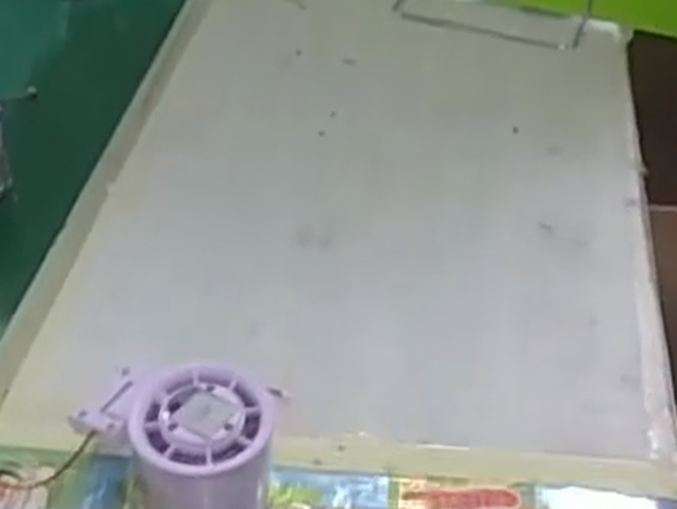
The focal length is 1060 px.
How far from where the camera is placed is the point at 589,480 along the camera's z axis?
0.483m

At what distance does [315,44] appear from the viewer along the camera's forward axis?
2.558 ft

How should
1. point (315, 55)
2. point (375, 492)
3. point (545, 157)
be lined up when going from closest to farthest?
point (375, 492)
point (545, 157)
point (315, 55)

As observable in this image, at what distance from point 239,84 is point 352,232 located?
175 millimetres

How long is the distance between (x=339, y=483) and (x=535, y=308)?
0.183 meters

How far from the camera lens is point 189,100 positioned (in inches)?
28.52

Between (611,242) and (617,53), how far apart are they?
218 millimetres

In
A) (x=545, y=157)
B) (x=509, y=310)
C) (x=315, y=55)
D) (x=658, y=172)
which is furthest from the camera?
(x=658, y=172)

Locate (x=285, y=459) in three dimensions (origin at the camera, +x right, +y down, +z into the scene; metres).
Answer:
(-0.025, 0.094, 0.484)

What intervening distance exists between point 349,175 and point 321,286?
7.8 cm

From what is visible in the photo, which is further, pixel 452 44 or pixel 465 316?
pixel 452 44

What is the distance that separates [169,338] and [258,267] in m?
0.066

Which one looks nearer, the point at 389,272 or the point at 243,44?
the point at 389,272

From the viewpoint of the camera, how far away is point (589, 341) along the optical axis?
1.897 feet

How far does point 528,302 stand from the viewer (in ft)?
1.963

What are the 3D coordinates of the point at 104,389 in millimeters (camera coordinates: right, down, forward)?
(-134, 78, 611)

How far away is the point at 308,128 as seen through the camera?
69.8cm

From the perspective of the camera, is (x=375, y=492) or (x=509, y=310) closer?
(x=375, y=492)

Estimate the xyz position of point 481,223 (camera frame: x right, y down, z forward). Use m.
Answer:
(0.085, -0.018, 0.627)

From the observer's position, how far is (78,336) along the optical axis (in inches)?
24.29

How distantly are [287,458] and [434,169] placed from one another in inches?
9.56

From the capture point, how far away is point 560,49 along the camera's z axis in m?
0.776

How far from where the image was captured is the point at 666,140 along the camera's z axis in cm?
122.8
